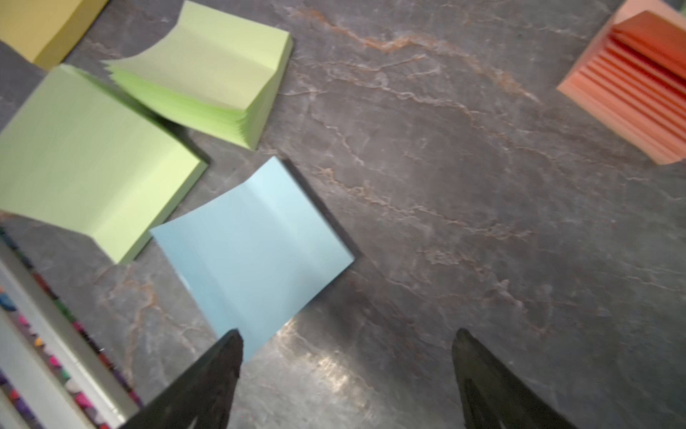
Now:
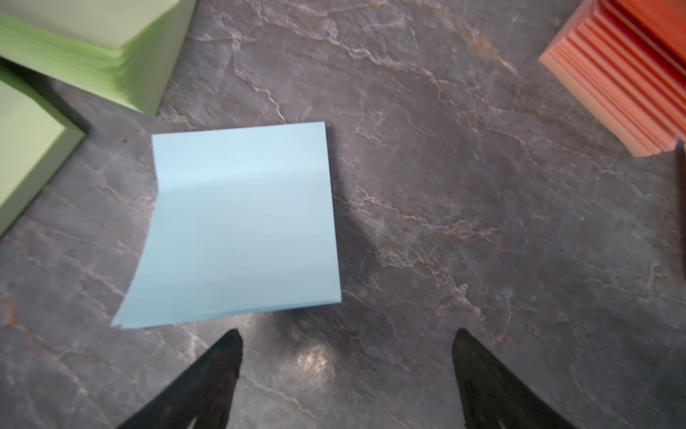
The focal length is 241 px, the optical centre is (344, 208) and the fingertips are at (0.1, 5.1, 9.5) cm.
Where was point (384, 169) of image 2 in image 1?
[429, 183]
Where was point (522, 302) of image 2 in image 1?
[562, 297]
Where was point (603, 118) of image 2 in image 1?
[623, 133]
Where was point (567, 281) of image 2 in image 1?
[605, 278]
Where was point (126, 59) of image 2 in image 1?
[248, 113]
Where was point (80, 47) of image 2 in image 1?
[221, 107]
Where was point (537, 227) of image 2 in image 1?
[570, 229]
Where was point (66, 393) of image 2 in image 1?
[186, 361]
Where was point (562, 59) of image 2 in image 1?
[577, 87]
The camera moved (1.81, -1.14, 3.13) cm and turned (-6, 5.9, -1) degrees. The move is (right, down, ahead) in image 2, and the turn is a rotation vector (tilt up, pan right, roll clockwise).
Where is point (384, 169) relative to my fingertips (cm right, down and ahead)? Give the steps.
Match in image 1: (429, 183)
Lens distortion: small
Without the rotation = (429, 183) rotated by (6, -5.9, 1) degrees = (404, 160)
Parallax in x = 404 - 384 = 20 px
Pixels from centre = 404 - 344 = 60 px
Depth = (focal length · move right - pixels from centre · move ahead) / parallax = (241 · 1.81 - 60 · 3.13) / 20 = (436.21 - 187.8) / 20 = 248.41 / 20 = 12.4 cm
Right of the camera = (x - centre x) · depth / focal length = (384 - 344) · 12.4 / 241 = 2.1 cm
Down from the camera = (y - centre y) · depth / focal length = (169 - 208) · 12.4 / 241 = -2.0 cm
From the fingertips = (right, down, depth) - fingertips = (2.1, -2.0, 12.4) - (0.1, 5.1, 9.5) = (2.0, -7.1, 2.9) cm
Would closing now pinch that exact spot? no
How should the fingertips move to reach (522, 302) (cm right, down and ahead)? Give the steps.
Match in image 1: (562, 297)
Lens distortion: small
Without the rotation = (562, 297) rotated by (6, -5.9, 1) degrees = (514, 267)
Parallax in y = 267 - 302 = -35 px
Pixels from centre = 267 - 208 = 59 px
Depth = (focal length · move down - pixels from centre · move ahead) / parallax = (241 · (-1.14) - 59 · 3.13) / (-35) = (-274.74 - 184.67) / (-35) = -459.41 / (-35) = 13.1 cm
Right of the camera ≈ 9.7 cm
Down from the camera ≈ 4.8 cm
From the fingertips = (right, down, depth) - fingertips = (9.7, 4.8, 13.1) - (0.1, 5.1, 9.5) = (9.6, -0.3, 3.6) cm
Would closing now pinch that exact spot? no
